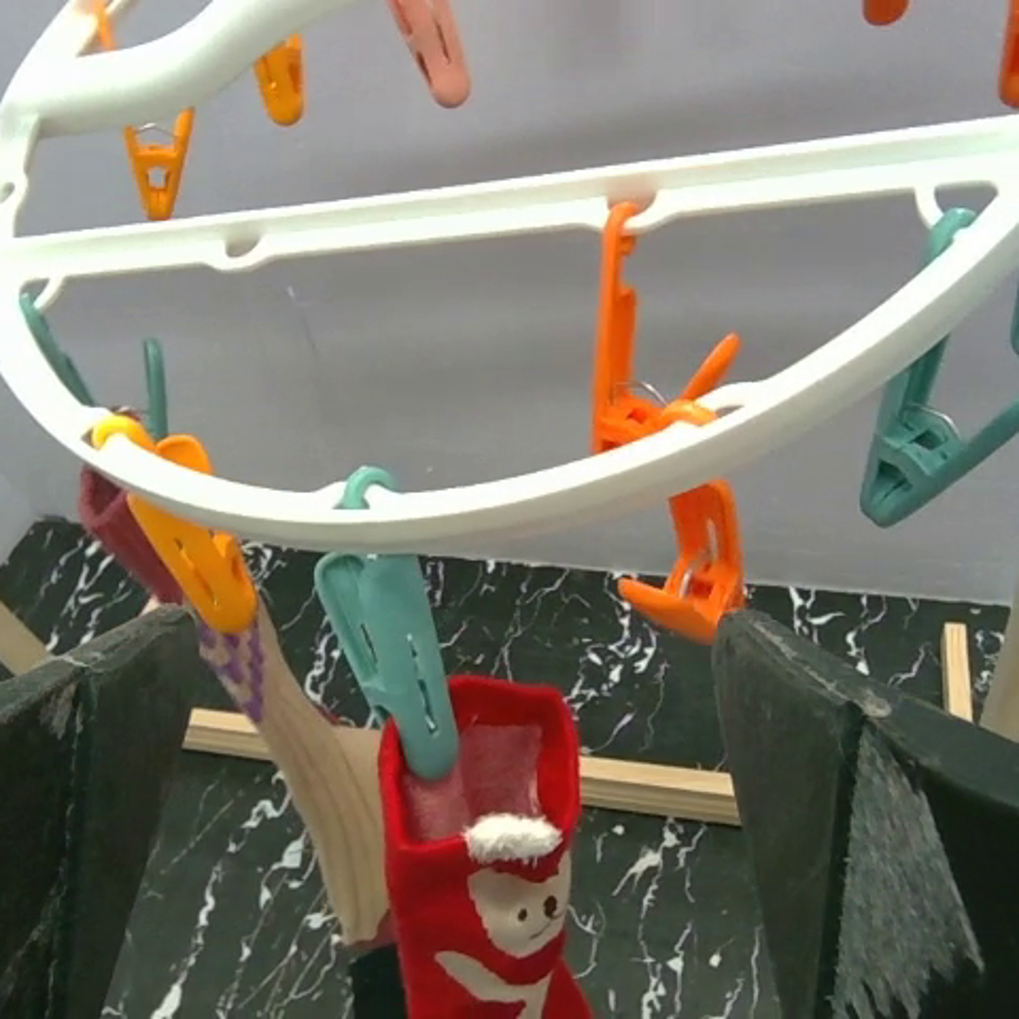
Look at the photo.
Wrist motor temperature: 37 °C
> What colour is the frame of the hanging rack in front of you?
White
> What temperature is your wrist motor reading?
37 °C
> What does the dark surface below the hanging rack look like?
Black marble with white veins
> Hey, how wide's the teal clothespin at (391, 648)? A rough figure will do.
Approximately 21 mm.
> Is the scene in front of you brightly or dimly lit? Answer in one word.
Brightly
